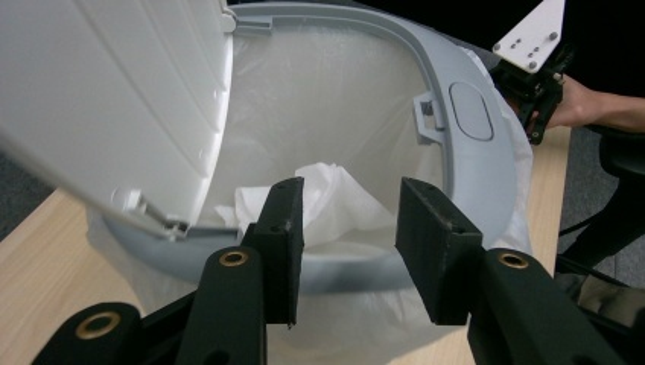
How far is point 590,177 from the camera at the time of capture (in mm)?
1254

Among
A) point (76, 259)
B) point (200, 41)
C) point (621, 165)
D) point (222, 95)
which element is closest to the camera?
point (200, 41)

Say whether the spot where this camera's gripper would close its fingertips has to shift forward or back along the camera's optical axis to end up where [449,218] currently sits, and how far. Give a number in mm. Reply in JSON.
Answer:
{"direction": "back", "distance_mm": 34}

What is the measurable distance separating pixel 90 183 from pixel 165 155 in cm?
5.1

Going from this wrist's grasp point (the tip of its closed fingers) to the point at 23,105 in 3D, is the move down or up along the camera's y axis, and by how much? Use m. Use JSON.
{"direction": "up", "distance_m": 0.025}

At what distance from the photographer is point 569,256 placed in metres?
0.658

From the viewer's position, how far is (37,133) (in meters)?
0.077

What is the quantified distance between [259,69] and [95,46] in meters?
0.148

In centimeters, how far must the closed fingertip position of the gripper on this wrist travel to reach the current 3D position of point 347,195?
12.7

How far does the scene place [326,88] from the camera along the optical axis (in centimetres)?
24.9

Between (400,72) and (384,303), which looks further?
(400,72)

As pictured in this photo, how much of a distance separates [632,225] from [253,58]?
648mm

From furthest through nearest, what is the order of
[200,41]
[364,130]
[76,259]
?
[76,259] > [364,130] > [200,41]

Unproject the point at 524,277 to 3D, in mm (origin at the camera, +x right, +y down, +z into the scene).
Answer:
(39, 19, 64)

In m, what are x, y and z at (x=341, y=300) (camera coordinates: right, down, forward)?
(0.008, 0.050, 0.140)

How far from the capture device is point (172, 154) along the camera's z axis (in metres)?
0.150

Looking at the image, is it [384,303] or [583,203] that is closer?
[384,303]

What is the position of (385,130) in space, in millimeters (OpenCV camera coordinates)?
(48, -40, 252)

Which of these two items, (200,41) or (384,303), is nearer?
(384,303)

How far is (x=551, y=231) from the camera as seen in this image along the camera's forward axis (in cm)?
41.4

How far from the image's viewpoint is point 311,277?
0.134 m

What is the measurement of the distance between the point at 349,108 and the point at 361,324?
16.1 cm

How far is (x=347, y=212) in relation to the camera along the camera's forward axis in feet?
0.782

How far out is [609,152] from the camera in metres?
0.452

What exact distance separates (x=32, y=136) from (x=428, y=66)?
0.189 m

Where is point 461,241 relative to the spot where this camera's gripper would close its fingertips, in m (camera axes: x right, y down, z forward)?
(0.021, 0.005, -0.040)

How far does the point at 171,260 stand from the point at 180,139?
58mm
